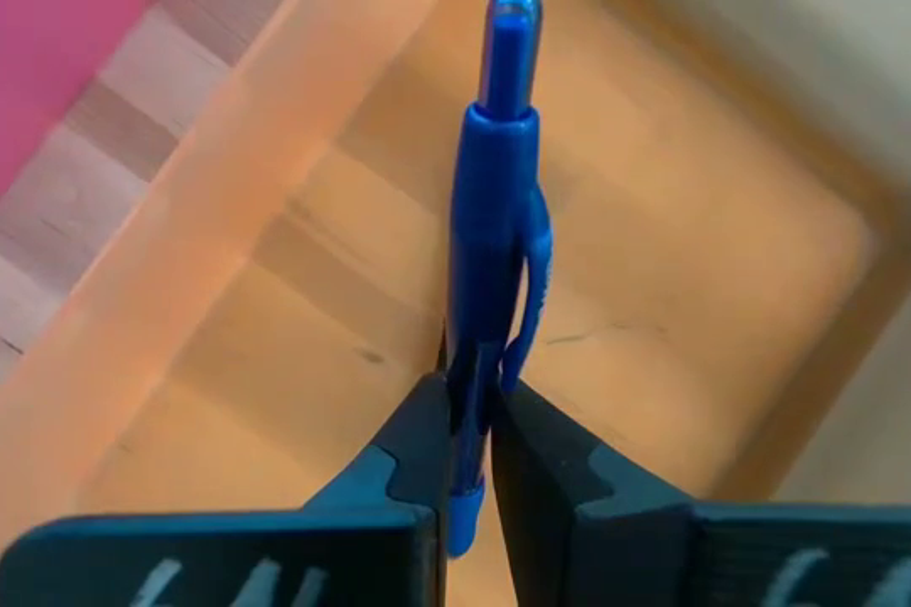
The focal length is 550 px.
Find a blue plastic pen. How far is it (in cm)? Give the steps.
Position in the image: (495, 253)
Opposite edges: (451, 277), (548, 280)
Apparent size = sqrt((548 - 451)**2 + (280 - 277)**2) = 97 px
Physical size ~ 1.5 cm
Distance from the camera = focal length * physical size / apparent size = 550 * 1.5 / 97 = 8.5 cm
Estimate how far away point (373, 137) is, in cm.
17.4
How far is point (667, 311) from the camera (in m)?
0.182
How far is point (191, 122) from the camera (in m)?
0.170
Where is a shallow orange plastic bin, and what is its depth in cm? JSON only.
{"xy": [262, 304], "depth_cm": 17.3}
